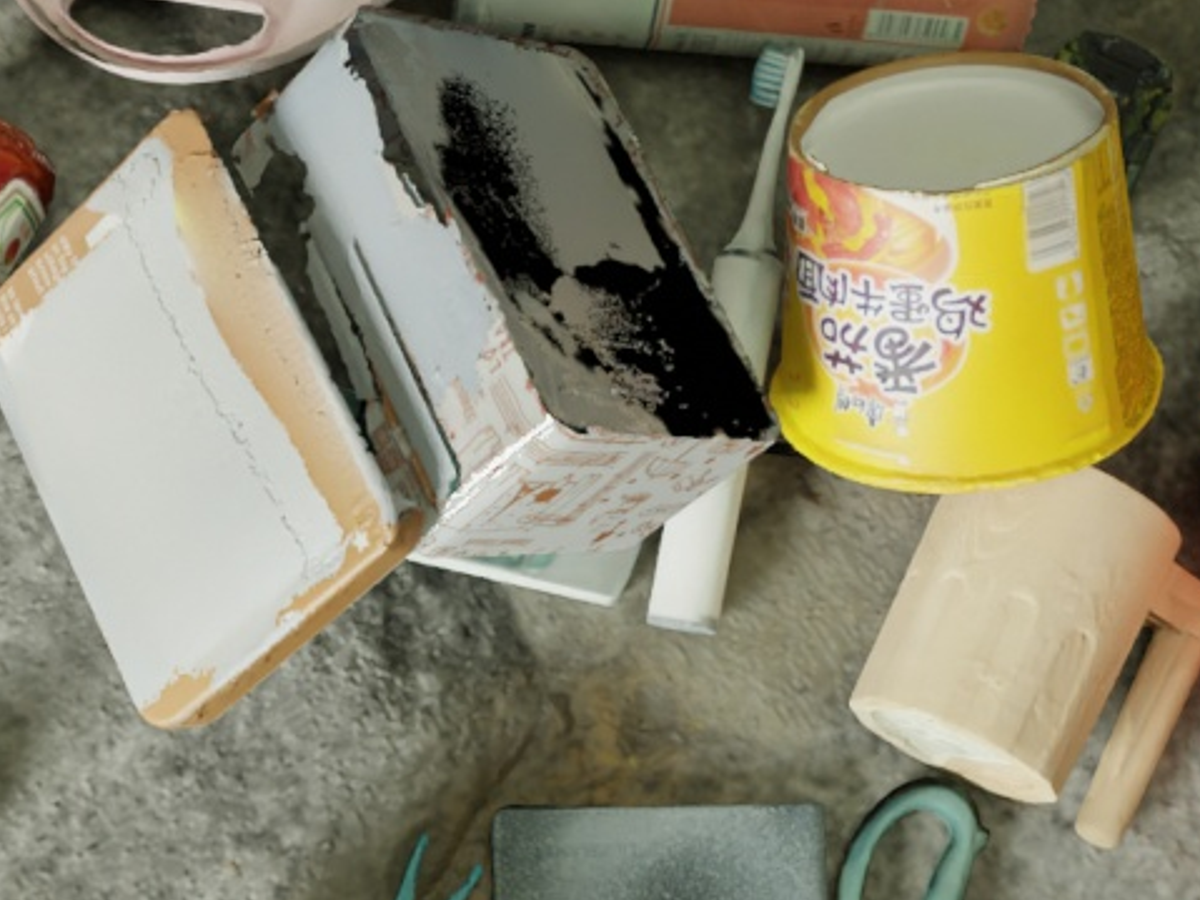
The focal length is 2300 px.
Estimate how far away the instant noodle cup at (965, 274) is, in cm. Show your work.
Edge pixels: (965, 52), (965, 493)
True span across the line of sight ≈ 15.3 cm
Span in pixels = 493 - 52 = 441 px
Distance from the camera = focal length · true span / span in pixels = 2300 · 15.3 / 441 = 79.8 cm
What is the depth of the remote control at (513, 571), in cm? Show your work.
Edge pixels: (354, 422), (631, 583)
True span across the line of sight ≈ 11.8 cm
Span in pixels = √((631 - 354)² + (583 - 422)²) = 320 px
Distance from the camera = focal length · true span / span in pixels = 2300 · 11.8 / 320 = 84.8 cm
